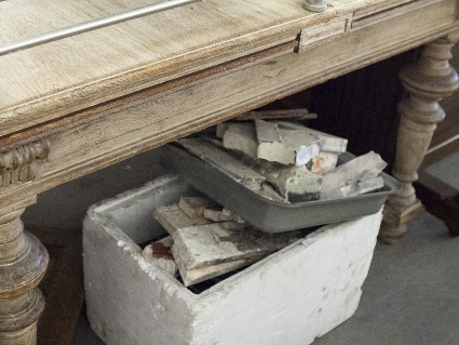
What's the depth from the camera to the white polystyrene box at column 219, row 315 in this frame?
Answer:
The depth of the white polystyrene box at column 219, row 315 is 184.8 cm.
